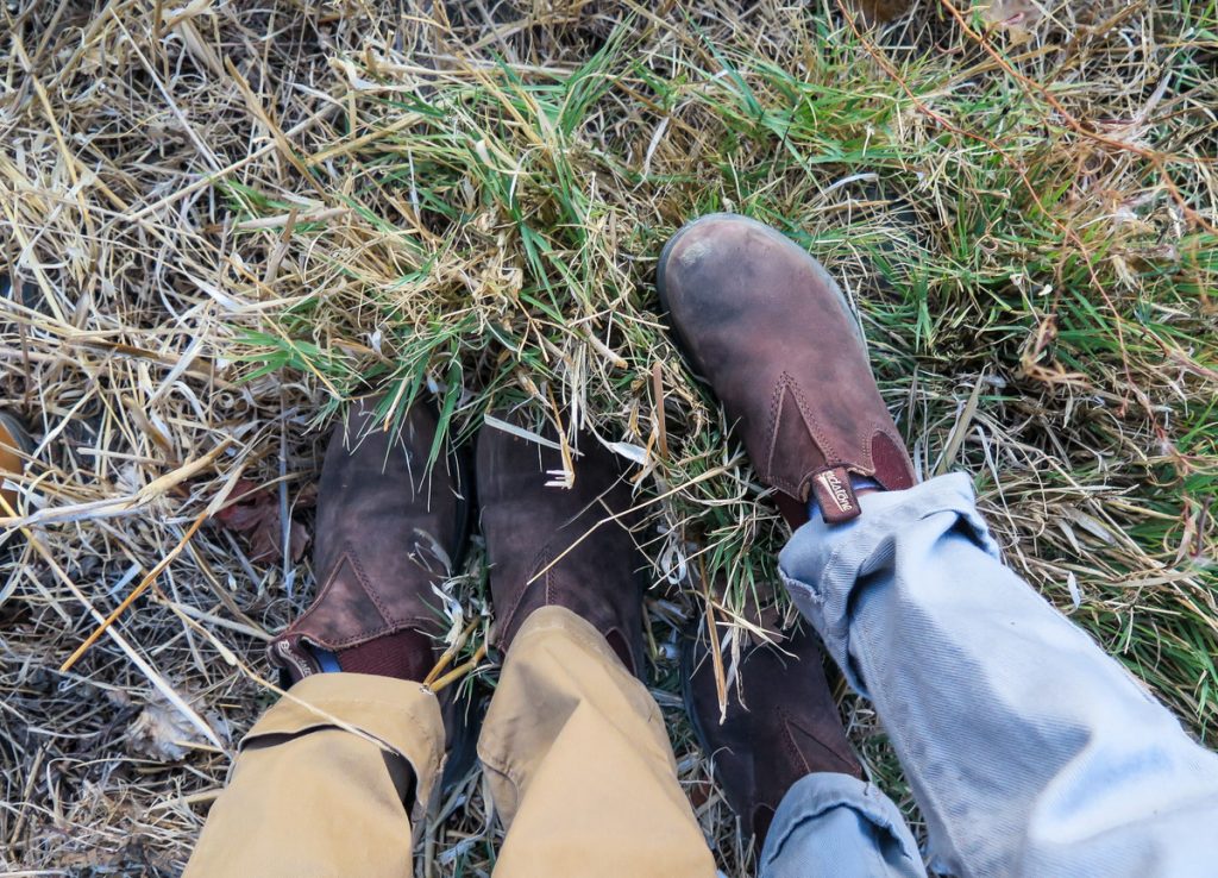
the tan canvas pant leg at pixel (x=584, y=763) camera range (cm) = 62.0
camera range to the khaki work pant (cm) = 66.8
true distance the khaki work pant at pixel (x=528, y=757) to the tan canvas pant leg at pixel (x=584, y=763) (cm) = 6.2
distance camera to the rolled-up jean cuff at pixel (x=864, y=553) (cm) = 62.9
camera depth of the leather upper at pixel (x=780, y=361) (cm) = 75.2
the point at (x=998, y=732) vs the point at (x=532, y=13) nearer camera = point at (x=998, y=732)
